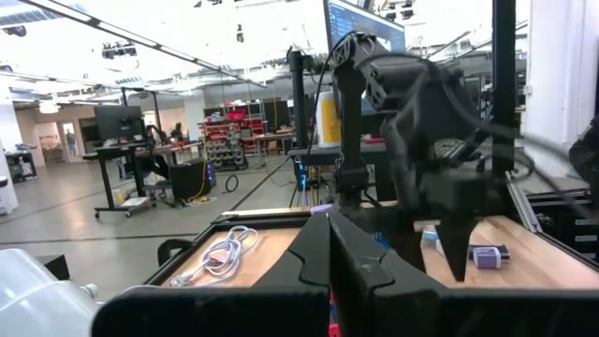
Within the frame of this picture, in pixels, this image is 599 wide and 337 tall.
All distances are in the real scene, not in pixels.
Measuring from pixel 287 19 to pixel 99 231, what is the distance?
13.389 ft

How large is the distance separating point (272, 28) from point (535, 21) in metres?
3.56

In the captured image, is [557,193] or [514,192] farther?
[557,193]

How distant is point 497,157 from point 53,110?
254.72 inches

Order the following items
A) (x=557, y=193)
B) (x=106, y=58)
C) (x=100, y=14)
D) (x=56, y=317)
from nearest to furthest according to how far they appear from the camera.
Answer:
(x=56, y=317) < (x=557, y=193) < (x=100, y=14) < (x=106, y=58)

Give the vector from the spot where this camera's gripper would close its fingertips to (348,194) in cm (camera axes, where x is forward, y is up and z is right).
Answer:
(64.6, -3.8, 10.5)

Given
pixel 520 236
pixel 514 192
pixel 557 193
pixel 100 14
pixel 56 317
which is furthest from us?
pixel 100 14

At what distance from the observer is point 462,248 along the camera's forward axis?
0.36 metres

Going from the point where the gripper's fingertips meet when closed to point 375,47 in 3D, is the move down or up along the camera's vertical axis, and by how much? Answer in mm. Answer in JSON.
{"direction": "up", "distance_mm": 217}

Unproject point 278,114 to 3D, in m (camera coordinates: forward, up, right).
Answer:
(5.346, 0.997, -0.419)

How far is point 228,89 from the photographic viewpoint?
532.0 centimetres

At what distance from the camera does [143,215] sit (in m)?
3.90

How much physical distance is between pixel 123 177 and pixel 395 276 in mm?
5423

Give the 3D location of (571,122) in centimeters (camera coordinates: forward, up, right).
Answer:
(333.5, 54.7, 299.4)

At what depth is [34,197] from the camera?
15.836ft

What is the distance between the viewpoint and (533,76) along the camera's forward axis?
3558mm

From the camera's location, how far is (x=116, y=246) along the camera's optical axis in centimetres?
299.1

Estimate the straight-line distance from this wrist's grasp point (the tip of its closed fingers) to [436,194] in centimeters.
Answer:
26.1

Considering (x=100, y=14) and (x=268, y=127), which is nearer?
(x=100, y=14)

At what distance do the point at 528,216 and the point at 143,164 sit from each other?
187.08 inches

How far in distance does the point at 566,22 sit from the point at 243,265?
4.36 m

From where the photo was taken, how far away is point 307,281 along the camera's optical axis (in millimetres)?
60

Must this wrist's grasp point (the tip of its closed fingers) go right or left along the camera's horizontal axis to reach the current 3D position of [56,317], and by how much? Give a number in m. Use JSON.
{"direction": "left", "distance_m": 0.214}

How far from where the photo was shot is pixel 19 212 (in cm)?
444.8

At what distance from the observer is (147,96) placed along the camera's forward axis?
201.57 inches

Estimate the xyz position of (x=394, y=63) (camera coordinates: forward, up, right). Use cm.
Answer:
(39.8, 14.2, 12.1)

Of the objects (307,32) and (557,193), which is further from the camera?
(307,32)
